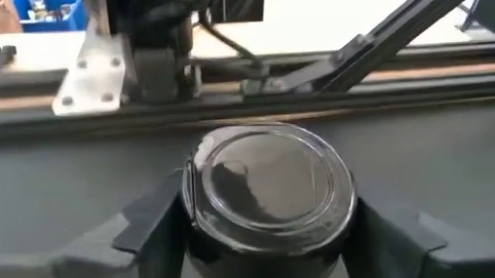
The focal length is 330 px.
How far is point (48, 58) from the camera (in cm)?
31.0
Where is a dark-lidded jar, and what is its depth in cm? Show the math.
Pixel: (269, 198)
Endpoints: (188, 213), (353, 213)
Span in pixels = 353 - 188 = 165 px
True span ≈ 3.9 cm
Distance = focal length * true span / span in pixels = 330 * 3.9 / 165 = 7.8 cm
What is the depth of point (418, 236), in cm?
6.2
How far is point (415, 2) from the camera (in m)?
0.24
